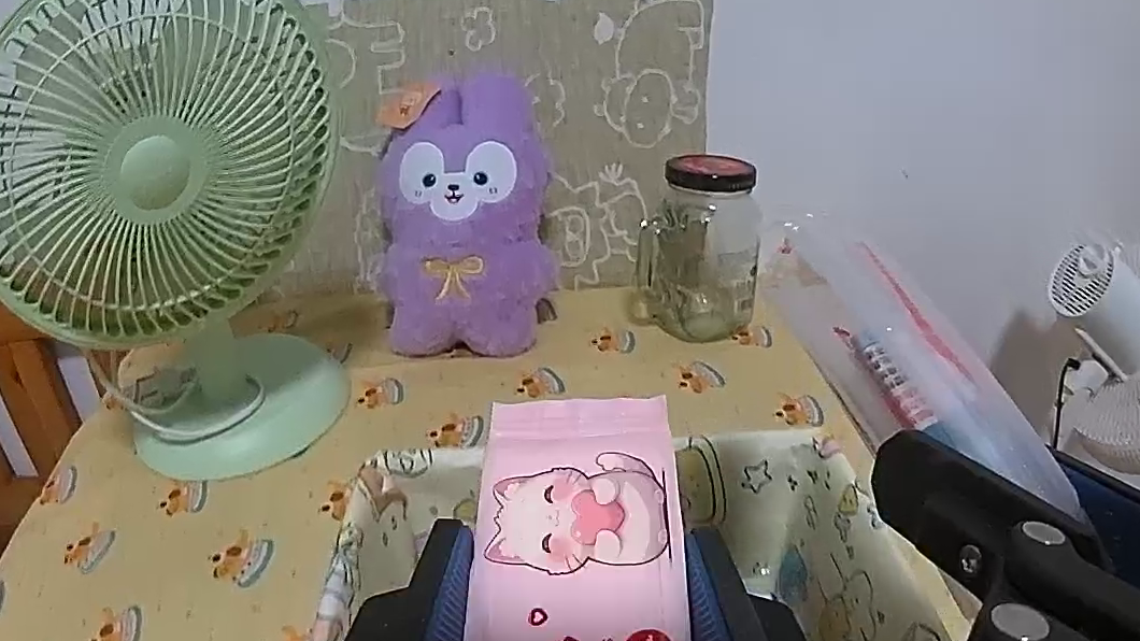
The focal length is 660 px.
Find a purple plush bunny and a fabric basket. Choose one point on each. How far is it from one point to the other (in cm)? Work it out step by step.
Purple plush bunny: at (468, 230), depth ≈ 47.8 cm
Fabric basket: at (844, 585), depth ≈ 23.0 cm
Difference across the image ≈ 25.8 cm
Depth difference = 47.8 - 23.0 = 24.8 cm
Straight-line distance = √(difference across the image² + depth difference²) = √(25.8² + 24.8²) = 35.8 cm
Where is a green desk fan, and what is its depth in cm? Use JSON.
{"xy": [156, 187], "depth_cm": 25.9}
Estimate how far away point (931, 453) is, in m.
0.104
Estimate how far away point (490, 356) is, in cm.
52.0
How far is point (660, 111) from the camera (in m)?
0.553
